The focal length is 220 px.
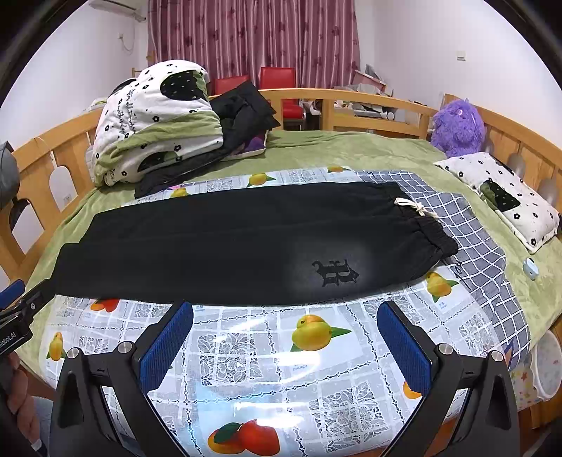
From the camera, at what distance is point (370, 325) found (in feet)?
0.909

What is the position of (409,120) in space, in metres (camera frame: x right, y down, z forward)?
(0.973, -0.932, 1.315)

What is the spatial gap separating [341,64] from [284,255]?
2.549 metres

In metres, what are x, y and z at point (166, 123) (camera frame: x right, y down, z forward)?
(-0.399, -0.392, 0.577)

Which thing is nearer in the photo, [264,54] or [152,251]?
[152,251]

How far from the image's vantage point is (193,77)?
0.587m

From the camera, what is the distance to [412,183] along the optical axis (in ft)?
2.036

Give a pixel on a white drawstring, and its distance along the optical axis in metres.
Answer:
[418, 209], 0.432 metres

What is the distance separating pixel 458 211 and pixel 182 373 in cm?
70.3

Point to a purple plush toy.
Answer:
(456, 127)

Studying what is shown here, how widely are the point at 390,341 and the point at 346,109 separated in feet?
6.297

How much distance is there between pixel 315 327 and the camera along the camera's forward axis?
11.14 inches

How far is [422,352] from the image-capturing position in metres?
0.065

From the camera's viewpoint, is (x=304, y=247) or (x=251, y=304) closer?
(x=251, y=304)

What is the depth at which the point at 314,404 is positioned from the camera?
199 mm

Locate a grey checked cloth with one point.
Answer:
(467, 229)

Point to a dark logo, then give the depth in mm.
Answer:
[335,272], 339 mm

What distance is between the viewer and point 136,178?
0.665 meters

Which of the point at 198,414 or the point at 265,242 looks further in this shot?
the point at 265,242

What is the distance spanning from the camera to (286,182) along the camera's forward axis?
60.6cm

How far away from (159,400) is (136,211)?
1.674 ft

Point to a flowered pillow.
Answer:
[502, 196]
